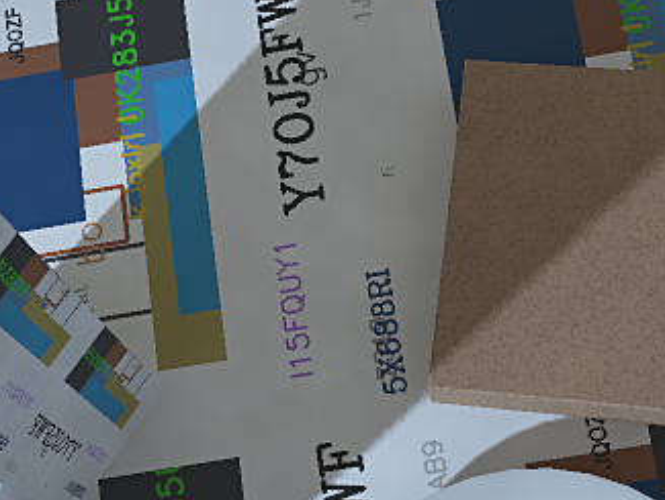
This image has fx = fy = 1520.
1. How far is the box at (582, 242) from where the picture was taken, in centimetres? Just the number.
59.4
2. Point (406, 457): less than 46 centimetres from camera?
No.
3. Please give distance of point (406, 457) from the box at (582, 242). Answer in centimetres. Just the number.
10.9
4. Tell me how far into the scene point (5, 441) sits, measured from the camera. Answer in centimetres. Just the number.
51.2
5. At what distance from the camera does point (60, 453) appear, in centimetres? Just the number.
56.1
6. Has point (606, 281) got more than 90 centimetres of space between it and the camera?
No.
